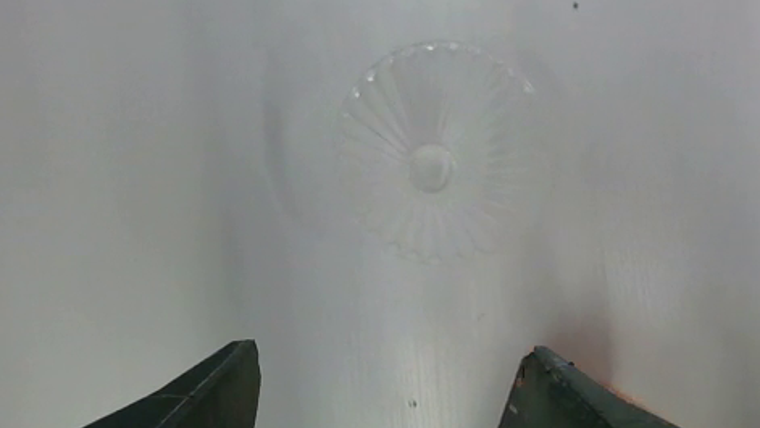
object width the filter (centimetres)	11.4
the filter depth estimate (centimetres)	34.7
